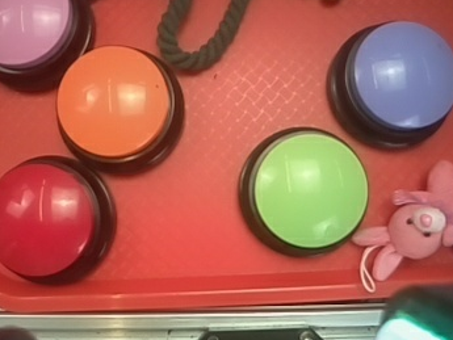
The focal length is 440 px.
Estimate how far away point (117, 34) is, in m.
0.31
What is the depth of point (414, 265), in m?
0.29
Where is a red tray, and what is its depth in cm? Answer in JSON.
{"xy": [217, 276], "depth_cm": 29.4}
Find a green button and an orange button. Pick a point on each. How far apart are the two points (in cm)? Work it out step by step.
Green button: pixel (310, 189), depth: about 26.9 cm
Orange button: pixel (117, 104), depth: about 27.3 cm
Gap across the image: about 13.2 cm
Depth gap = 27.3 - 26.9 = 0.4 cm
Total distance = sqrt(gap across the image^2 + depth gap^2) = sqrt(13.2^2 + 0.4^2) = 13.2 cm
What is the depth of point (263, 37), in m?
0.31
